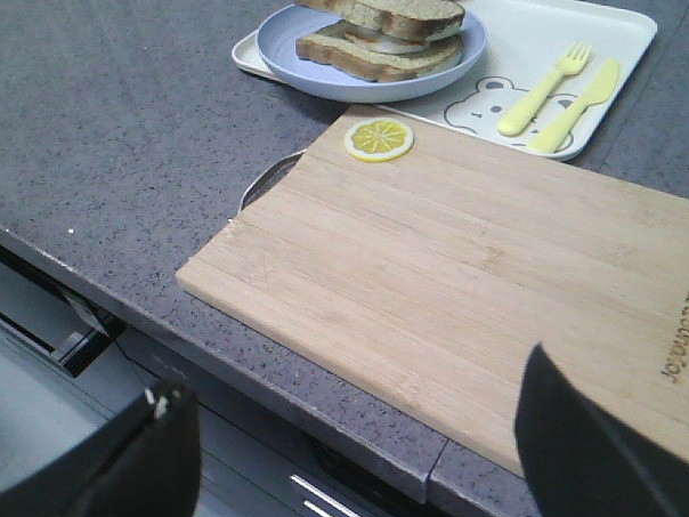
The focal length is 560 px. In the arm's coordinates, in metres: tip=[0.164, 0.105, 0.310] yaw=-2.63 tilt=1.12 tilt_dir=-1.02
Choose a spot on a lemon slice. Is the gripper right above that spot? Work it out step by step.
Lemon slice: pixel (377, 139)
Where the gripper would land: below the image
Offset right in the image ≈ 0.012 m
Offset up in the image ≈ 0.343 m
Image right, in the arm's axes = (cos(yaw), sin(yaw)) = (cos(-2.63), sin(-2.63)) = (-0.872, -0.490)
Image up, in the arm's axes = (-sin(yaw), cos(yaw)) = (0.490, -0.872)
Move = offset right × image right + offset up × image up = 0.012 × (-0.872, -0.490) + 0.343 × (0.490, -0.872) = (0.158, -0.305) m
New position = tip + move = (0.164, 0.105) + (0.158, -0.305) = (0.322, -0.200) m
Distance to move = √(0.158² + (-0.305)²) = 0.343 m
Lined up (within 0.02 m)? 0.343 ≥ 0.02, so no
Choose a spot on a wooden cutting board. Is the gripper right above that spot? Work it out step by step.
Wooden cutting board: pixel (415, 273)
Where the gripper would land: below the image
Offset right in the image ≈ 0.030 m
Offset up in the image ≈ 0.199 m
Image right, in the arm's axes = (cos(yaw), sin(yaw)) = (cos(-2.63), sin(-2.63)) = (-0.872, -0.490)
Image up, in the arm's axes = (-sin(yaw), cos(yaw)) = (0.490, -0.872)
Move = offset right × image right + offset up × image up = 0.030 × (-0.872, -0.490) + 0.199 × (0.490, -0.872) = (0.071, -0.188) m
New position = tip + move = (0.164, 0.105) + (0.071, -0.188) = (0.235, -0.083) m
Distance to move = √(0.071² + (-0.188)²) = 0.201 m
Lined up (within 0.02 m)? 0.201 ≥ 0.02, so no
